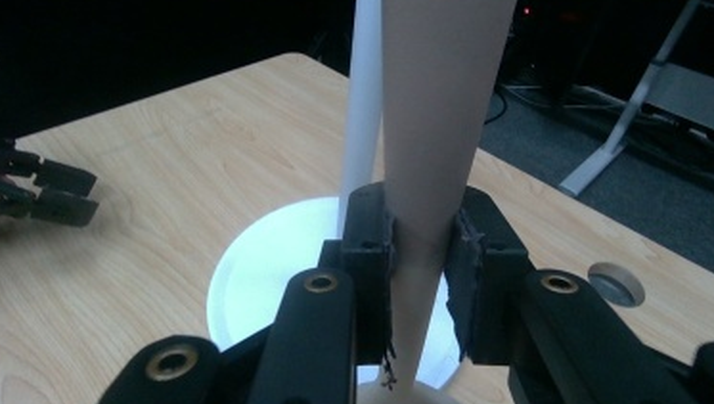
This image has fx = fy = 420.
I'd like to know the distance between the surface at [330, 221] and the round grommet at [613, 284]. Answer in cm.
27.1
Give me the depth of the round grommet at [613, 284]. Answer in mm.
377
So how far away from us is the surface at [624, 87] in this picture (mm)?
1880
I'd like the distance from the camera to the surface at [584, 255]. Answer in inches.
15.3
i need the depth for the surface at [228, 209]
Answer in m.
0.408
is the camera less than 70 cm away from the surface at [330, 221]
Yes.
